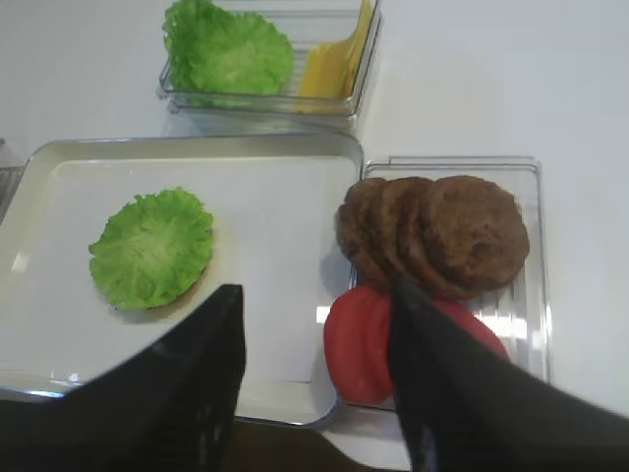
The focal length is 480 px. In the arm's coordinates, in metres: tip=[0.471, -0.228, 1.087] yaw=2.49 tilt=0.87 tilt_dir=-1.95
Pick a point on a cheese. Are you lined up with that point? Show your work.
Cheese: pixel (328, 65)
Spot straight below the gripper: (422, 408)
Gap right in the picture ≈ -0.056 m
Gap up in the picture ≈ 0.302 m
Picture right, in the arm's axes = (cos(yaw), sin(yaw)) = (cos(2.49), sin(2.49)) = (-0.795, 0.606)
Picture up, in the arm's axes = (-sin(yaw), cos(yaw)) = (-0.606, -0.795)
Move = gap right × picture right + gap up × picture up = -0.056 × (-0.795, 0.606) + 0.302 × (-0.606, -0.795) = (-0.138, -0.274) m
New position = tip + move = (0.471, -0.228) + (-0.138, -0.274) = (0.333, -0.502) m
Distance to move = √((-0.138)² + (-0.274)²) = 0.307 m
Lined up (within 0.02 m)? 0.307 ≥ 0.02, so no
